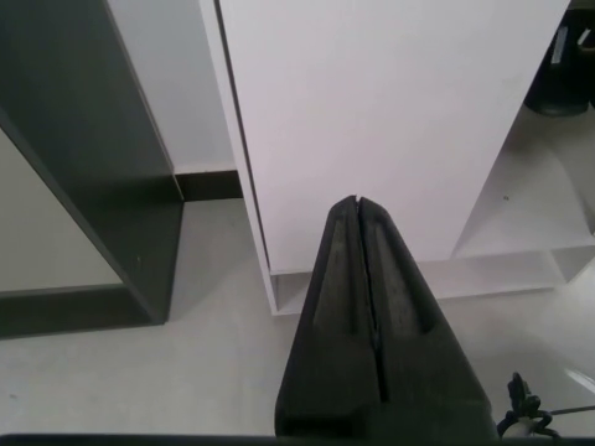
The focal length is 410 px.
Q1. The point at (306,258) and the point at (180,145): which is further from the camera?
A1. point at (180,145)

Q2. The point at (68,356) and the point at (284,57): which is further from the camera?
A2. point at (68,356)

Q3. The point at (343,134) and the point at (136,390): which is further from the camera?
A3. point at (136,390)

Q4. Quick one: depth of the point at (99,338) in centimetres? Digits only.
A4. 67.7

Q5. The point at (99,338) is how far from the point at (136,390) in centimetres? Digits only.
A5. 11.5

Q6. What's the as-the-crow-flies distance from the point at (180,145) to the point at (284,57) in centimetres? Digits only.
A6. 44.8

Q7. What's the spatial distance between the point at (343,134) and the point at (306,258) in centimetres? Digits only.
A7. 21.1

